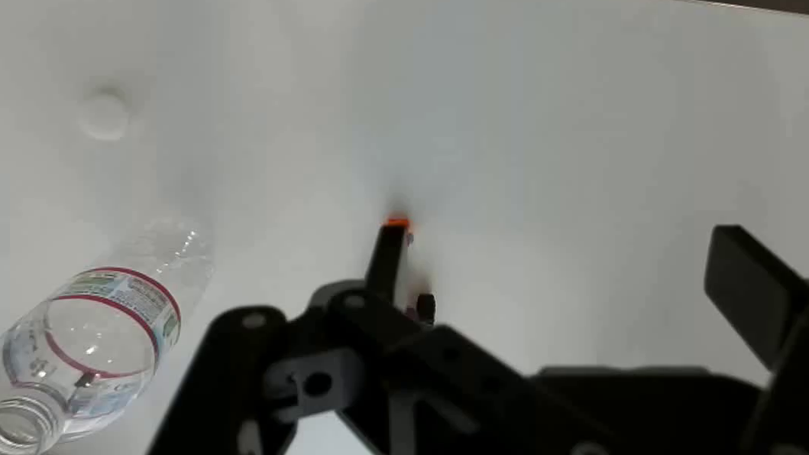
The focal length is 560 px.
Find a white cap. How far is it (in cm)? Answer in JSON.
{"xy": [105, 116], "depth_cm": 37.0}
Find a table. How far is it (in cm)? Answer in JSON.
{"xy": [542, 127], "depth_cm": 41.8}
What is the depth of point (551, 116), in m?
0.417
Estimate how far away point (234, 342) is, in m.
0.101
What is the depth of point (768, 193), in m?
0.458
